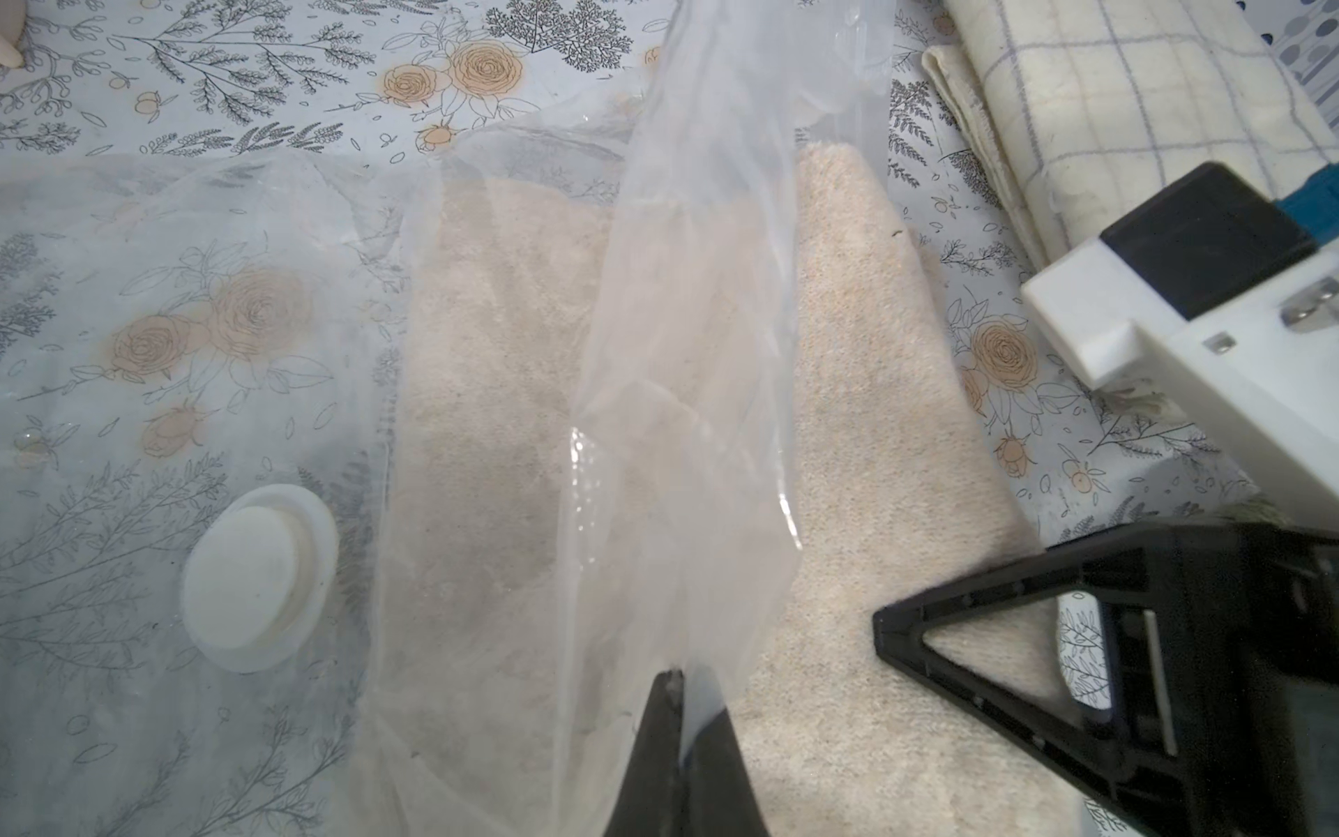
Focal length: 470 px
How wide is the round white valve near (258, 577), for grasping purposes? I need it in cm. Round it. 5
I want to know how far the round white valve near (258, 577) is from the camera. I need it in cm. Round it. 18
